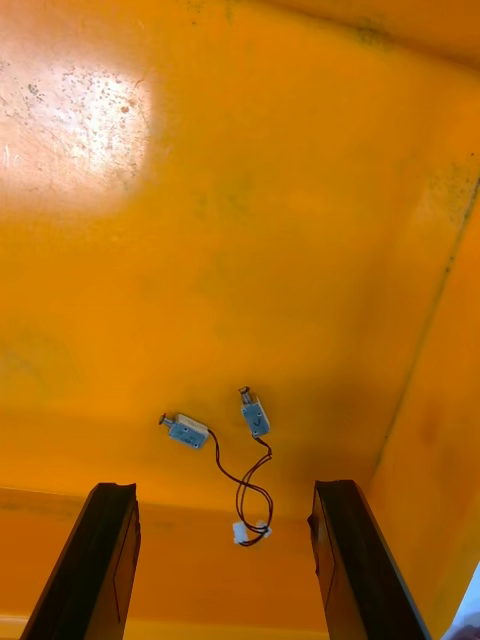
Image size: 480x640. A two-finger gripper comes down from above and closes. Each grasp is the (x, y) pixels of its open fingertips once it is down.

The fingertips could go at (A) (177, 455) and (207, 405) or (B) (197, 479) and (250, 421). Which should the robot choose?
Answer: A

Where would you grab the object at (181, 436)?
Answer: [[168, 448], [200, 404]]

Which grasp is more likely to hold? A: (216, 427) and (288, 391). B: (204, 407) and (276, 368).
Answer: A

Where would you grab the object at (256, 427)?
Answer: [[225, 420], [278, 395]]

